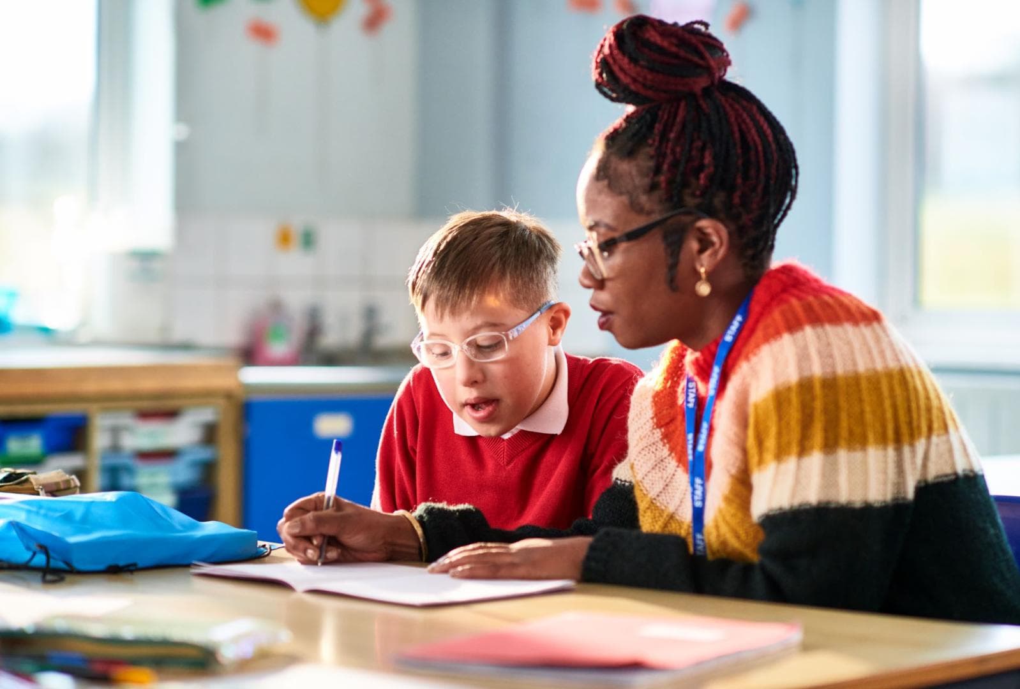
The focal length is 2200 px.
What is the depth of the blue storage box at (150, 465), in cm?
456.9
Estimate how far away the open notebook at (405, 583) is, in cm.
198.6
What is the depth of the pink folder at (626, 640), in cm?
170.0
